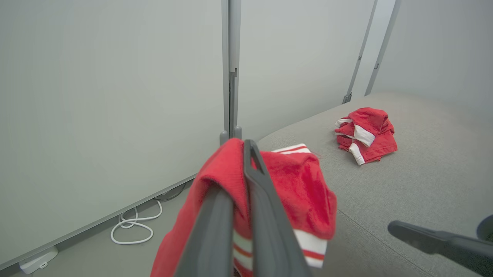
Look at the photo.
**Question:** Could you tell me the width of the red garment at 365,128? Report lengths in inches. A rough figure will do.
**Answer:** 6 inches

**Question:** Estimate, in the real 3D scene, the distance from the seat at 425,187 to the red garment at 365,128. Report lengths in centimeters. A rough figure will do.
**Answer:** 17 centimeters

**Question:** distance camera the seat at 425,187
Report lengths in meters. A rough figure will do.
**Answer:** 0.38 meters

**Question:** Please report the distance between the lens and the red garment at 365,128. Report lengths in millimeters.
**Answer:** 438 millimeters

